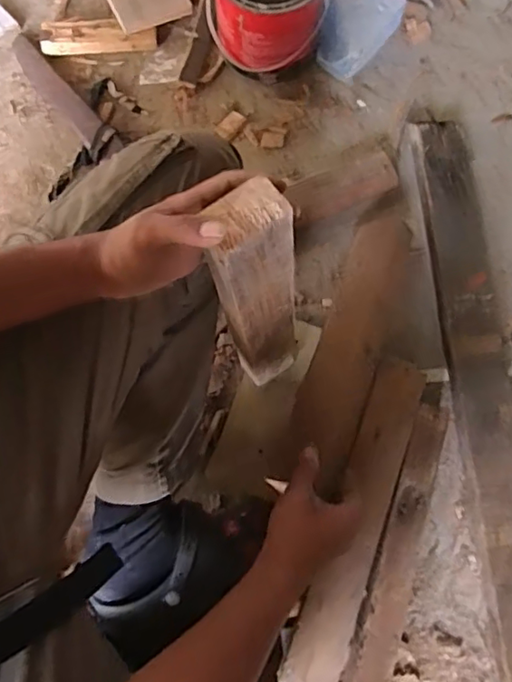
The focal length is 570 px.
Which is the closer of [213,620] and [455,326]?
[213,620]

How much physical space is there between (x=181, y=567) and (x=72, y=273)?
36.5cm

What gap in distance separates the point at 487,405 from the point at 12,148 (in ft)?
2.465

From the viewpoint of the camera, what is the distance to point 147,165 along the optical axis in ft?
1.638

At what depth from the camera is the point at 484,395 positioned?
740 millimetres

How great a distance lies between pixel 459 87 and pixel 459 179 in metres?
0.164

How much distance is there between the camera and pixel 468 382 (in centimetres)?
75.6

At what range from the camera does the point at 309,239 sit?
32.50 inches

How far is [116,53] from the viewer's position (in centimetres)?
83.4

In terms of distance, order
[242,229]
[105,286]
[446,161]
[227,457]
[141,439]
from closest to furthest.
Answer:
[242,229]
[105,286]
[141,439]
[227,457]
[446,161]

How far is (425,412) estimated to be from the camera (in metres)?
0.710

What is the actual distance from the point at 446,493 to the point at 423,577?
0.336ft

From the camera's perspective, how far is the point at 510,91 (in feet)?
2.824

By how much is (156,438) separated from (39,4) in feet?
2.423

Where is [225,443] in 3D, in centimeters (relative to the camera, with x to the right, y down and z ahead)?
(-4.1, 12.6, 74.2)

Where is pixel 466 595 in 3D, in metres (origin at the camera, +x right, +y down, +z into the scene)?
(0.249, 0.300, 0.739)

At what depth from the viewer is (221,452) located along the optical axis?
2.428 ft

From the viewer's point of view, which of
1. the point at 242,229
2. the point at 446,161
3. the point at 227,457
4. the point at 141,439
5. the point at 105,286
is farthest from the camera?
the point at 446,161

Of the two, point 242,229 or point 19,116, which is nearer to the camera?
point 242,229

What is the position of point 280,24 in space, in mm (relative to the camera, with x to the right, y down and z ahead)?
(32, -421, 716)

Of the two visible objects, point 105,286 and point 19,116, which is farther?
point 19,116

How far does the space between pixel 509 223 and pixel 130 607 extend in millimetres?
705

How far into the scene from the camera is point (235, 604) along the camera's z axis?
470 millimetres
